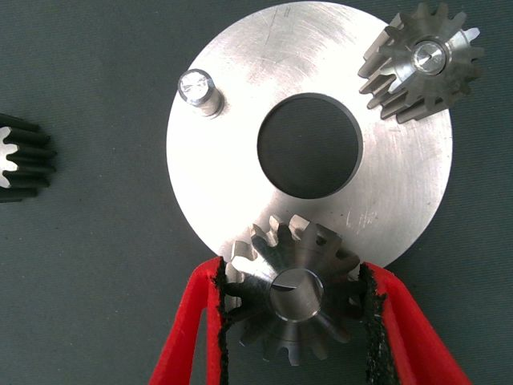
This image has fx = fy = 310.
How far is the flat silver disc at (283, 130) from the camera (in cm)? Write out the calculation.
Real size ≈ 13.4 cm
Endpoints: (168, 124), (452, 139)
Apparent size = √((452 − 168)² + (139 − 124)²) = 284 px
Depth = focal length × real size ÷ apparent size = 310 × 13.4 ÷ 284 = 14.6 cm
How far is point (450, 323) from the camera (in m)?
0.156
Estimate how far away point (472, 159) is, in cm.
15.3
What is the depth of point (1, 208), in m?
0.154
